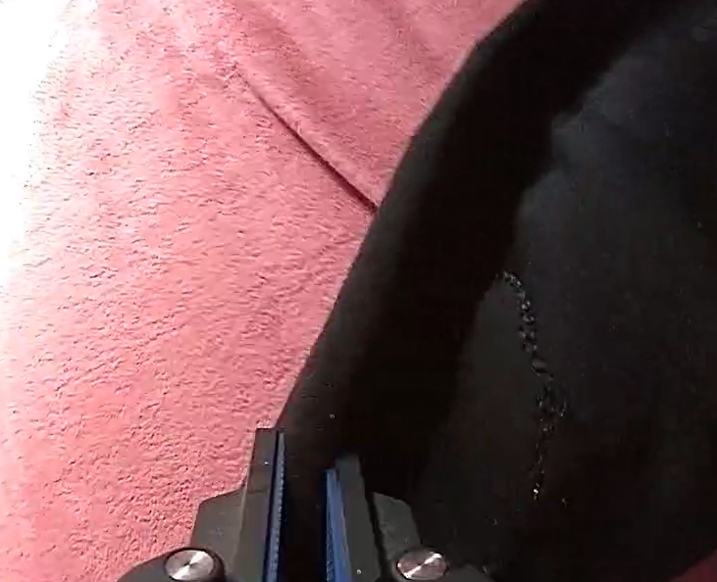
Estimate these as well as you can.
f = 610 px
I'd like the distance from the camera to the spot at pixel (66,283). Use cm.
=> 28.7 cm
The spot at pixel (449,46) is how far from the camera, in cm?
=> 24.5 cm
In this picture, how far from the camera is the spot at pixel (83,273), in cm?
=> 28.4 cm
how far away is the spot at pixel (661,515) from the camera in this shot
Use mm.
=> 145 mm
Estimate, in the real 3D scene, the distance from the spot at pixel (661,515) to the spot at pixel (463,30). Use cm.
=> 20.5 cm
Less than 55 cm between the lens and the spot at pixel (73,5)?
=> yes
